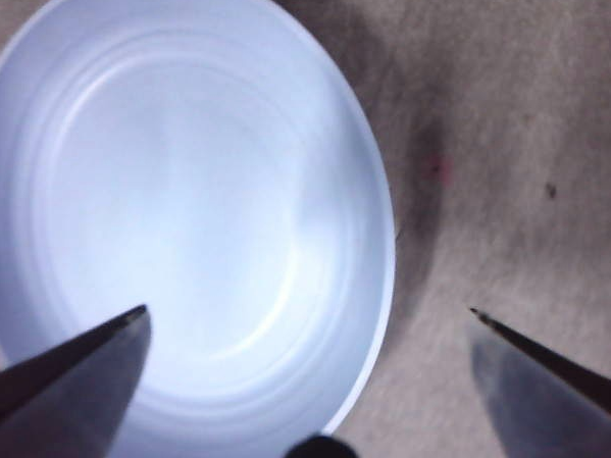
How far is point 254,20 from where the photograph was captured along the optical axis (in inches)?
7.10

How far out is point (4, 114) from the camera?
0.23 metres

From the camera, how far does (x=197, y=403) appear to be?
21.3 centimetres

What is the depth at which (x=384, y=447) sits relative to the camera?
0.601 ft

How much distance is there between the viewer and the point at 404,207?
169 mm

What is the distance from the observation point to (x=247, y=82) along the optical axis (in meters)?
0.18

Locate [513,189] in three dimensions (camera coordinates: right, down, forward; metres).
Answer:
(0.071, -0.014, 0.155)

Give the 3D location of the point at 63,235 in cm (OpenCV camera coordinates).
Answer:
(-11.8, 0.3, 22.9)

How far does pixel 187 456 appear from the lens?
206mm

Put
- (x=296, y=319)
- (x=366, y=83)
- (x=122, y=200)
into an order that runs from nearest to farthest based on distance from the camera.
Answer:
(x=366, y=83) < (x=296, y=319) < (x=122, y=200)

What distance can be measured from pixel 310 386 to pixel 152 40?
0.16 meters

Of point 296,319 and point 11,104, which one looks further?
point 11,104

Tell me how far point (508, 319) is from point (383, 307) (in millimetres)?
44

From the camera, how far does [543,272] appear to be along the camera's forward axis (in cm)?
15.5

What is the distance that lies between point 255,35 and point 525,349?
0.15 meters

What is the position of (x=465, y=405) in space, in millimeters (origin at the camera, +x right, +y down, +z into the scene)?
(59, 65, 170)

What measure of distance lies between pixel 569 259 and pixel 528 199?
0.02m

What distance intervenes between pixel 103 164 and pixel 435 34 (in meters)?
0.15

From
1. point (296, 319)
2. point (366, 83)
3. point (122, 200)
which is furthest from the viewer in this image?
point (122, 200)

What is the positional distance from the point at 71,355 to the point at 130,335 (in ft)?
0.06

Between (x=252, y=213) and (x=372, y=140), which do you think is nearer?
(x=372, y=140)

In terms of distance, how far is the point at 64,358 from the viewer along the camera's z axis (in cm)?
9.6

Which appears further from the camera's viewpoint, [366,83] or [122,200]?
[122,200]
